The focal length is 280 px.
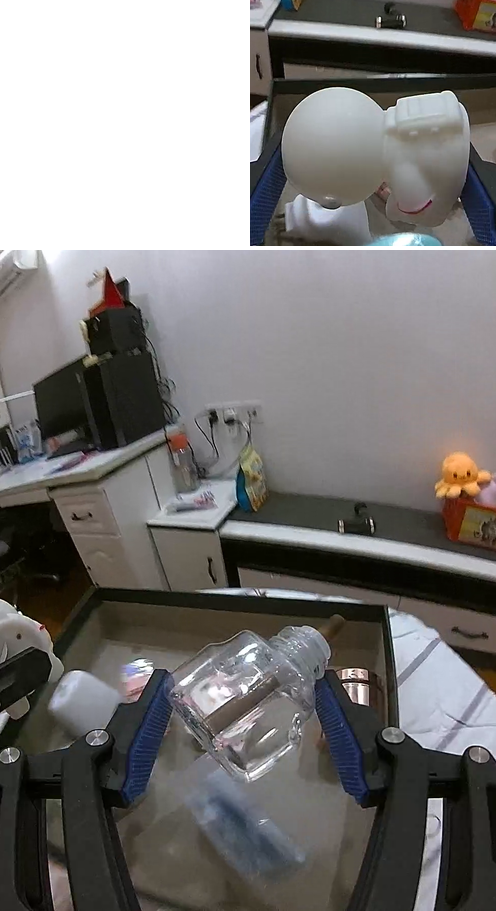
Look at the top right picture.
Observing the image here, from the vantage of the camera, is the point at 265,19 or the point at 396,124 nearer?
the point at 396,124

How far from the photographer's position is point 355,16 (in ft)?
3.52

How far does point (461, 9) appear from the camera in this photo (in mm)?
1154

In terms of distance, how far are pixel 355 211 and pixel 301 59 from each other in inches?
37.16

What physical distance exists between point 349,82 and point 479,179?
19.2cm

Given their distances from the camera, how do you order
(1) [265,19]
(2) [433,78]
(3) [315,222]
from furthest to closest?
(1) [265,19]
(2) [433,78]
(3) [315,222]

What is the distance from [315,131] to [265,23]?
972 millimetres

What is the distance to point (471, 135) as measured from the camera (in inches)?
11.90

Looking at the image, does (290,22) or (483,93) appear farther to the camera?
(290,22)

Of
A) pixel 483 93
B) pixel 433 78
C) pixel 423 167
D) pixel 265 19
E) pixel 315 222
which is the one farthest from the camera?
pixel 265 19

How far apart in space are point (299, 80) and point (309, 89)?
0.01 m

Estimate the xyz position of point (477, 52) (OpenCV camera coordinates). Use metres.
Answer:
(0.404, -0.258, 1.007)

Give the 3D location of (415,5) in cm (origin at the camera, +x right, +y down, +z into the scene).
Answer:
(20.1, -53.4, 120.7)

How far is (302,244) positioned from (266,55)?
948 mm

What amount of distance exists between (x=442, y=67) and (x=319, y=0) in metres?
0.61

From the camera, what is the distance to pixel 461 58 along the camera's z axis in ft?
3.38

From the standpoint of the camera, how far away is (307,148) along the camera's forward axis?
90 mm

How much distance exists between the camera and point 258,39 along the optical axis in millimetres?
951

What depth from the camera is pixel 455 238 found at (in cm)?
22.1

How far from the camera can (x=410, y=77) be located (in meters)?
0.27

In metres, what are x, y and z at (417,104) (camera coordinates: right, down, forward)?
(0.015, -0.006, 0.096)

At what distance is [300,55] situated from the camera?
3.365 feet

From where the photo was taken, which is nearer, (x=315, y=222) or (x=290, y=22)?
(x=315, y=222)
